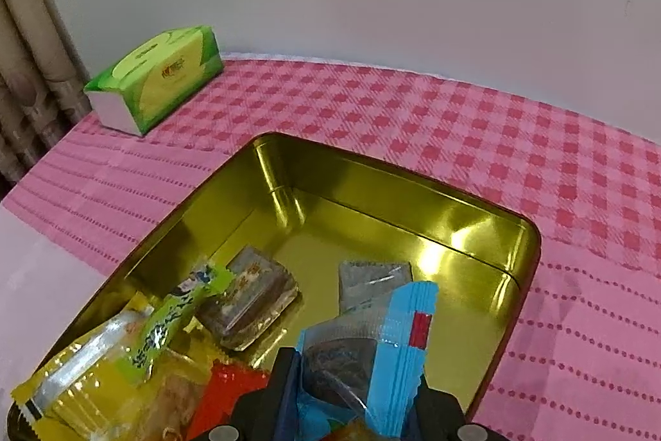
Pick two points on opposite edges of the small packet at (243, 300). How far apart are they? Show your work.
Real size ≈ 4.9 cm
Edge pixels: (212, 334), (278, 263)
Apparent size = √((278 - 212)² + (334 - 263)²) = 97 px
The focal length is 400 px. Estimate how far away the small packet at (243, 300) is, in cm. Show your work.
Distance = focal length · real size / apparent size = 400 · 4.9 / 97 = 20.2 cm
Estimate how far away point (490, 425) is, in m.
0.160
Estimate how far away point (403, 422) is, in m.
0.094
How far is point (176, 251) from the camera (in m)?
0.207
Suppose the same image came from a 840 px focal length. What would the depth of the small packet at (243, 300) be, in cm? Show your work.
Distance = focal length · real size / apparent size = 840 · 4.9 / 97 = 42.4 cm
